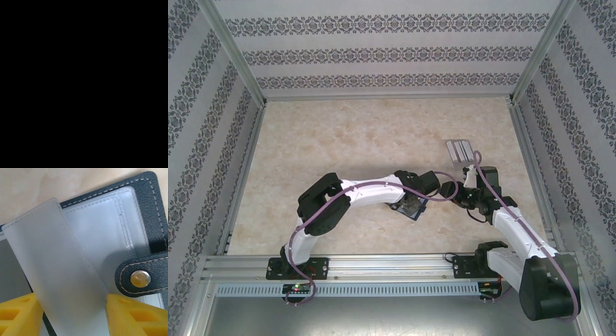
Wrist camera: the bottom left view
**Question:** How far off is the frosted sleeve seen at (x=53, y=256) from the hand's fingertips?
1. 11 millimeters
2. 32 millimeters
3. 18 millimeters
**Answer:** 2.

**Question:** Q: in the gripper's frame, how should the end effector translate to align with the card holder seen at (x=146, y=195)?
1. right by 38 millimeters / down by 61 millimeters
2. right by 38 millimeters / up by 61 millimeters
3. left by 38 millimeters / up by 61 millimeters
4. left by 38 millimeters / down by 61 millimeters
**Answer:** 2.

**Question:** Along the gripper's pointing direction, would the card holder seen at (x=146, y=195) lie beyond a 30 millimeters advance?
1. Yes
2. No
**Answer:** 2.

